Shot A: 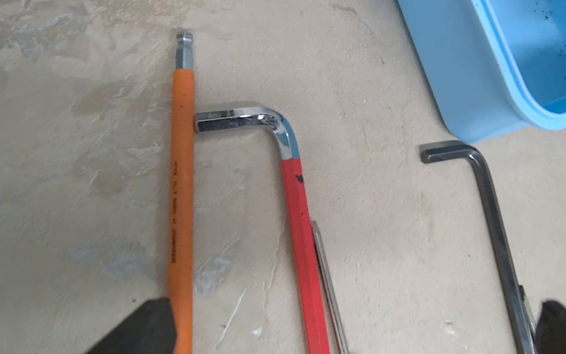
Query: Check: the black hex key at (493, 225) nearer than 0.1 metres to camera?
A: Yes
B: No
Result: B
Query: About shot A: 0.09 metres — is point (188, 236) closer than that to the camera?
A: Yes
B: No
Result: B
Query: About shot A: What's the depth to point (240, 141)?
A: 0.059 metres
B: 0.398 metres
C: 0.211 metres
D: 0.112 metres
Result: C
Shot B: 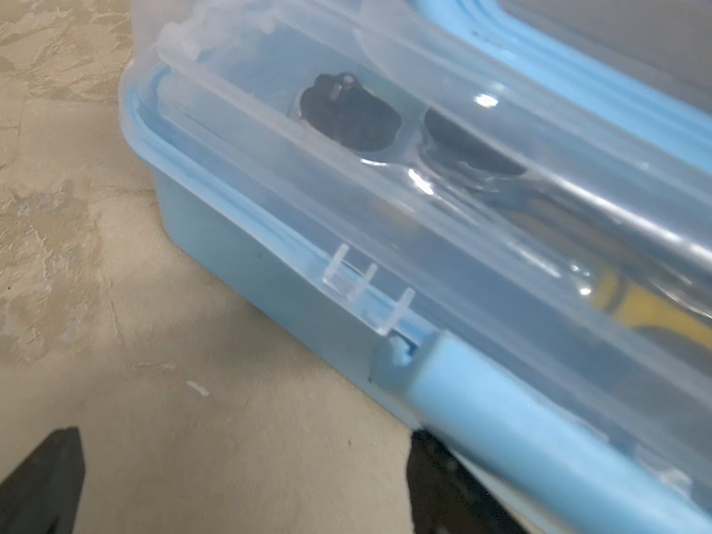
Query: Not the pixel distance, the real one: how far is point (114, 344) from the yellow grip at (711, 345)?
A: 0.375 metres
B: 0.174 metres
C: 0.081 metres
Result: B
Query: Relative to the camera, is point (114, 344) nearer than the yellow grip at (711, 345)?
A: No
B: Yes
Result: A
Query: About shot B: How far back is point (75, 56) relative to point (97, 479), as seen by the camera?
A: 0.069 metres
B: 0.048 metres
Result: A
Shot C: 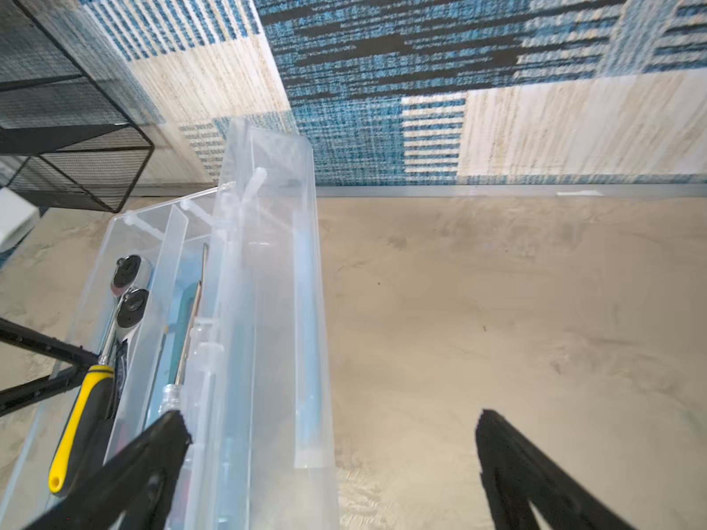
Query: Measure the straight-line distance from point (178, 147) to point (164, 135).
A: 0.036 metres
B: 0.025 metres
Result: B
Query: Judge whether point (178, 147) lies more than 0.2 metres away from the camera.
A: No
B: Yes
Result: B
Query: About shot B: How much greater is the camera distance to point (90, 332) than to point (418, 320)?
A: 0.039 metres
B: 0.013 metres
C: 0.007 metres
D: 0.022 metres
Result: A
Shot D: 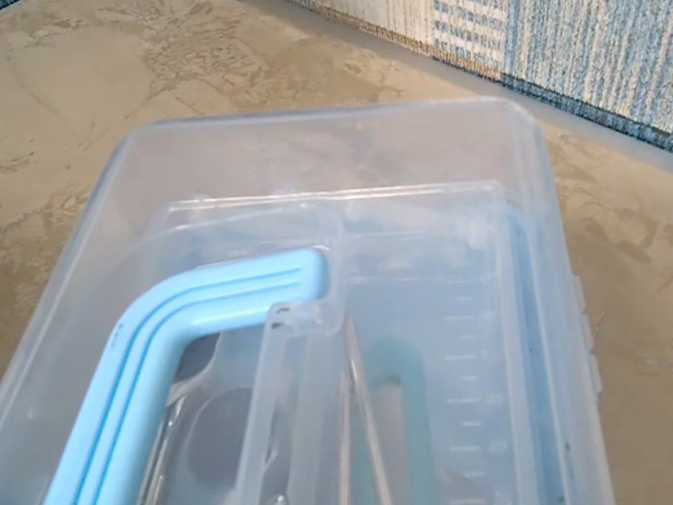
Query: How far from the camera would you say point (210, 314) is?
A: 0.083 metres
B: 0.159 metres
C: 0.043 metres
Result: B
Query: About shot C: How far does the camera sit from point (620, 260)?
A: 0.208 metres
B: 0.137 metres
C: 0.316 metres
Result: C
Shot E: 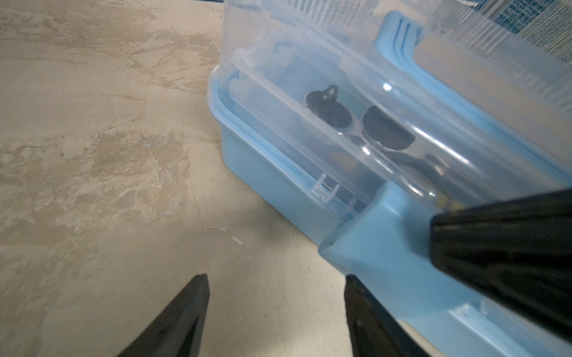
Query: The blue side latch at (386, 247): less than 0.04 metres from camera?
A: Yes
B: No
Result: B
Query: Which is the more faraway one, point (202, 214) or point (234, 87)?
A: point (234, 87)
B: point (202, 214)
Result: B
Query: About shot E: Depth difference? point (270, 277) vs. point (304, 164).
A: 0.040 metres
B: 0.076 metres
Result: A
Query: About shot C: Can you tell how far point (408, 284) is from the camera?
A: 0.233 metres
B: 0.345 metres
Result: B
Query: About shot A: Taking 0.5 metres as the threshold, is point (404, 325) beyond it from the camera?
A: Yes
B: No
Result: B
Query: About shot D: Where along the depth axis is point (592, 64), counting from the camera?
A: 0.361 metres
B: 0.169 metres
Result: A
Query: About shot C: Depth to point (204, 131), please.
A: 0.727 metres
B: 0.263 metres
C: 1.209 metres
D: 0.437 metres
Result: D
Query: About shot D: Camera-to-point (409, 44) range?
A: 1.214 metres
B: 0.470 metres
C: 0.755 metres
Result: B
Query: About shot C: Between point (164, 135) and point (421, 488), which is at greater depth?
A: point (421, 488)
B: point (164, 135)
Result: B
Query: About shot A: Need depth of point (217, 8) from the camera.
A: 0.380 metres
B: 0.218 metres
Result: B
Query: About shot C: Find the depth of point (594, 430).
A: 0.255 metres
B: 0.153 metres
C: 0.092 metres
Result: A
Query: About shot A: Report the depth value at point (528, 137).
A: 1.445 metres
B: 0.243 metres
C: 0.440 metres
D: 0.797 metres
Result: B
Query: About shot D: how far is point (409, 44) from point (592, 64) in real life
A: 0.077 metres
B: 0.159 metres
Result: B
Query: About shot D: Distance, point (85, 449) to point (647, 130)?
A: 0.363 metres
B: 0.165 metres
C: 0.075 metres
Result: A
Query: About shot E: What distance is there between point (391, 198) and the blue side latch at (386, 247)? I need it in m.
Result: 0.021 metres
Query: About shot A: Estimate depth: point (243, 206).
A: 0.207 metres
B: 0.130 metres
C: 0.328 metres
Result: A
